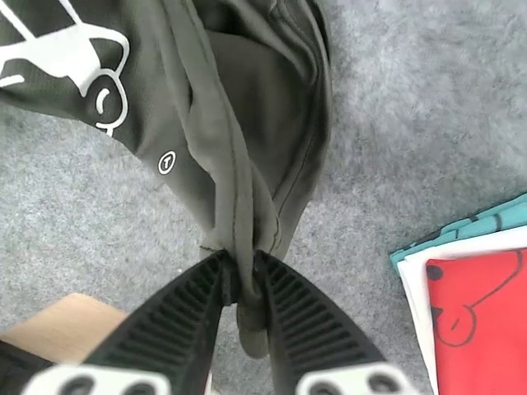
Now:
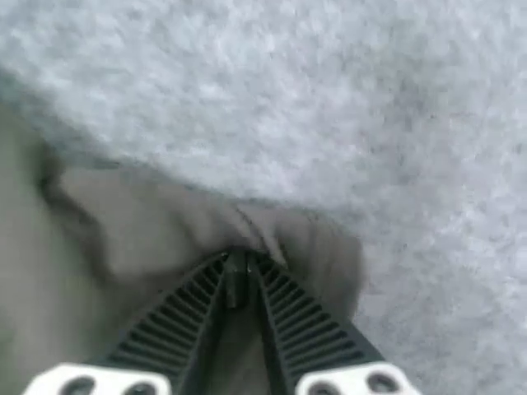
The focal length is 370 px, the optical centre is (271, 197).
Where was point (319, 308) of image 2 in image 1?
on the gripper
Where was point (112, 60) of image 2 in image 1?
out of view
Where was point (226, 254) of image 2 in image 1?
moved
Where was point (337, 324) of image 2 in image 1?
on the gripper
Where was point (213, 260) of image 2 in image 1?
moved
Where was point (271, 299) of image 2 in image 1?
on the gripper
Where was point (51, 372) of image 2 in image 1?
on the gripper
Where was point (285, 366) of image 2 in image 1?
on the gripper
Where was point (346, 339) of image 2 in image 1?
on the gripper
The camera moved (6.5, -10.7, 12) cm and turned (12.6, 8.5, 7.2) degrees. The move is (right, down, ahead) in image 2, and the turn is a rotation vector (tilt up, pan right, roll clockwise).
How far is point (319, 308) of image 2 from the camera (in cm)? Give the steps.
Same point in image 1: it moves with the camera, so can't triangulate
Estimated depth ≈ 10.0 cm
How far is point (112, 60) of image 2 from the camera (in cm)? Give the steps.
Same point in image 1: out of view, so can't triangulate
Estimated depth ≈ 11.4 cm
